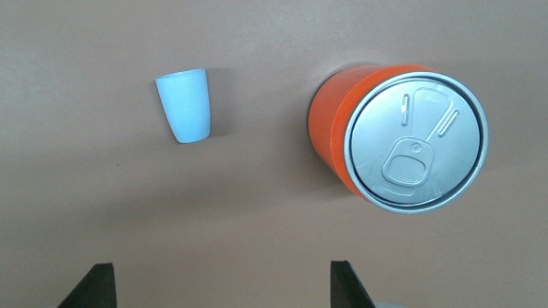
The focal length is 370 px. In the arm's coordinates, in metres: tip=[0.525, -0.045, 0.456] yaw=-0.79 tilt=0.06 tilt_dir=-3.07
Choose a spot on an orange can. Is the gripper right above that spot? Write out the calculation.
Orange can: at (397, 137)
Spot straight below the gripper: (248, 126)
Error right in the picture ~ 0.180 m
Error up in the picture ~ 0.011 m, ignoring height (the point only appears below the landing spot because of the viewpoint)
Picture right, in the arm's axes = (cos(yaw), sin(yaw)) = (cos(-0.79), sin(-0.79)) = (0.704, -0.710)
Picture up, in the arm's axes = (-sin(yaw), cos(yaw)) = (0.710, 0.704)
Move = error right * picture right + error up * picture up = 0.180 * (0.704, -0.710) + 0.011 * (0.710, 0.704) = (0.135, -0.120) m
New position = tip + move = (0.525, -0.045) + (0.135, -0.120) = (0.660, -0.165) m
Length of the move = sqrt(0.135**2 + (-0.120)**2) = 0.181 m
Lined up (within 0.02 m)? 0.181 >= 0.02, so no
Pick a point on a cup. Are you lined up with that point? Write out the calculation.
Cup: at (185, 106)
Spot straight below the gripper: (248, 126)
Error right in the picture ~ -0.093 m
Error up in the picture ~ 0.040 m
Picture right, in the arm's axes = (cos(yaw), sin(yaw)) = (cos(-0.79), sin(-0.79)) = (0.704, -0.710)
Picture up, in the arm's axes = (-sin(yaw), cos(yaw)) = (0.710, 0.704)
Move = error right * picture right + error up * picture up = -0.093 * (0.704, -0.710) + 0.040 * (0.710, 0.704) = (-0.037, 0.094) m
New position = tip + move = (0.525, -0.045) + (-0.037, 0.094) = (0.488, 0.049) m
Length of the move = sqrt((-0.037)**2 + 0.094**2) = 0.101 m
Lined up (within 0.02 m)? 0.101 >= 0.02, so no
